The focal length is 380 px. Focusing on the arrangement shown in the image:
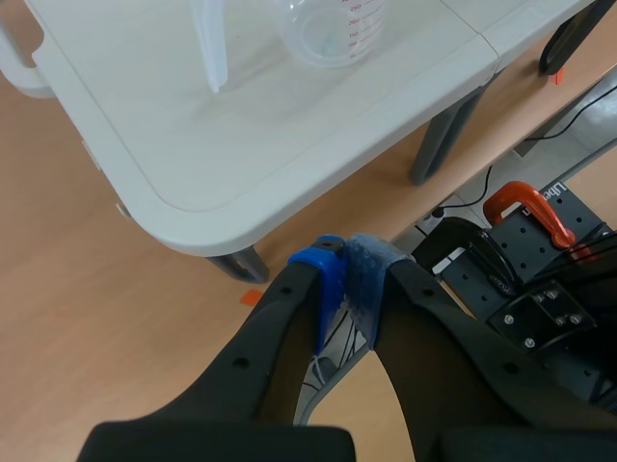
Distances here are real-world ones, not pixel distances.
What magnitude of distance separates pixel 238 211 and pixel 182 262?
0.255 metres

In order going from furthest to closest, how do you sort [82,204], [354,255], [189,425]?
1. [82,204]
2. [354,255]
3. [189,425]

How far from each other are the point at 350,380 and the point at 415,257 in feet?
0.729

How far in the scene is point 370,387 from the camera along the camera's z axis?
16.03 inches

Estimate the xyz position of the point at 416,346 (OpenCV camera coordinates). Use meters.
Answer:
(0.025, 0.025, 0.089)

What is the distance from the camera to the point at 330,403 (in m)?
0.405

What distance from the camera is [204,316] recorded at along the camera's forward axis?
0.451m

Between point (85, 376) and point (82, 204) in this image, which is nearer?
point (85, 376)

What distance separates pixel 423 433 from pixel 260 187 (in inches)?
7.45

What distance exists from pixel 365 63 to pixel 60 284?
44.3 centimetres

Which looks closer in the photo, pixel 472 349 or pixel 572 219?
pixel 472 349

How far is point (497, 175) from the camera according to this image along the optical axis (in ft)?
4.254

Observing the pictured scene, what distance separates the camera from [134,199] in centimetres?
24.3

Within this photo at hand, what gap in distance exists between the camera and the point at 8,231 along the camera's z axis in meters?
0.489

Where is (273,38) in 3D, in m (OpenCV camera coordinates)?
(-0.028, -0.149, 0.279)

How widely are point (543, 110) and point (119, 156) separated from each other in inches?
20.55

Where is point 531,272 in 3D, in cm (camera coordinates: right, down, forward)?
(24.6, 3.9, 42.1)

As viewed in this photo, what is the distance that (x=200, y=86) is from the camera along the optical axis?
0.268 metres

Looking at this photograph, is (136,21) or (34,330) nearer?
(136,21)

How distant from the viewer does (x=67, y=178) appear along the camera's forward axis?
19.98 inches

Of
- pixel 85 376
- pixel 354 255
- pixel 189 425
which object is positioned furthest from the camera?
pixel 85 376

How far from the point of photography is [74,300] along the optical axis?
0.462 m

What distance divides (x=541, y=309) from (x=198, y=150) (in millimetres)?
378
